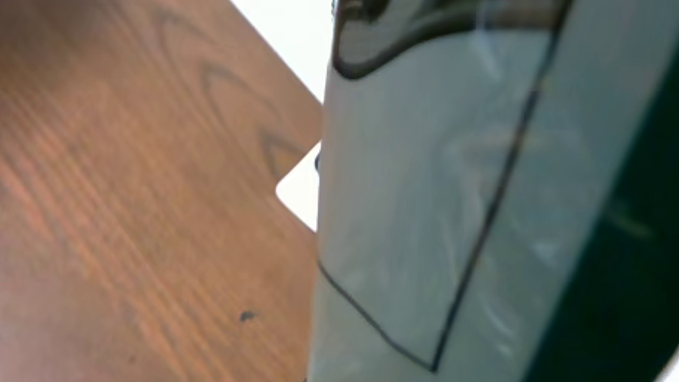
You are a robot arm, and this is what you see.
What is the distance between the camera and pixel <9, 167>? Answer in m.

0.470 m

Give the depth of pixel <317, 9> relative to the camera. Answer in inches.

22.5 in

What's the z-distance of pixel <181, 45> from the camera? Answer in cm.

59.5 cm

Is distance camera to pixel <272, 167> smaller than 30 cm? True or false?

false

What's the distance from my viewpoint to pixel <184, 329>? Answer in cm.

49.4 cm

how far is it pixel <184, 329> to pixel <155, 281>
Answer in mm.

55 mm

